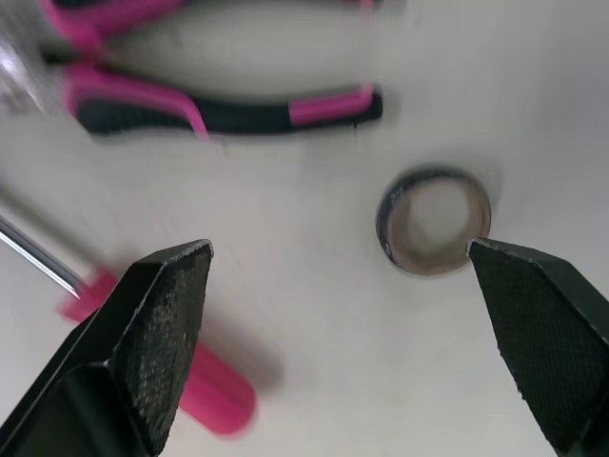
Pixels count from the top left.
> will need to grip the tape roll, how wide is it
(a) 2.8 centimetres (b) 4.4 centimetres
b
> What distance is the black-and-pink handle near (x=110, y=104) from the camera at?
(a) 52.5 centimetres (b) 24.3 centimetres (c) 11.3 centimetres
c
